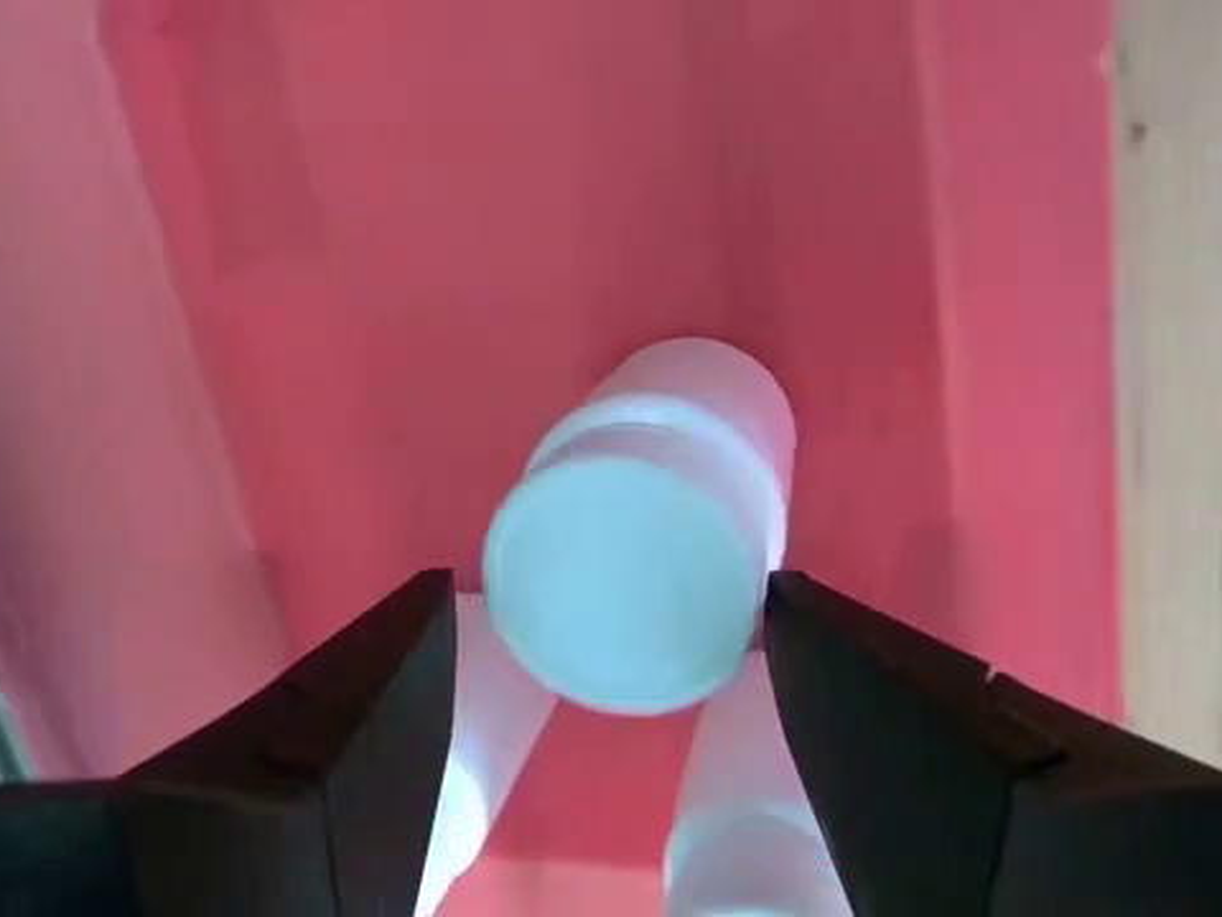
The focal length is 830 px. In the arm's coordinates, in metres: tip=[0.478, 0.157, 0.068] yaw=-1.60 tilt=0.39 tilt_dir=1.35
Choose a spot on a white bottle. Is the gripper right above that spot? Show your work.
White bottle: pixel (637, 541)
Where the gripper would land: (619, 599)
Offset right in the picture ~ 0.003 m
Offset up in the picture ~ 0.009 m
Picture right, in the arm's axes = (cos(yaw), sin(yaw)) = (cos(-1.60), sin(-1.60)) = (-0.029, -1.000)
Picture up, in the arm's axes = (-sin(yaw), cos(yaw)) = (1.000, -0.029)
Move = offset right * picture right + offset up * picture up = 0.003 * (-0.029, -1.000) + 0.009 * (1.000, -0.029) = (0.009, -0.003) m
Target = tip + move = (0.478, 0.157) + (0.009, -0.003) = (0.487, 0.154) m
Length of the move = sqrt(0.009**2 + (-0.003)**2) = 0.009 m
Lined up (within 0.02 m)? 0.009 < 0.02, so yes
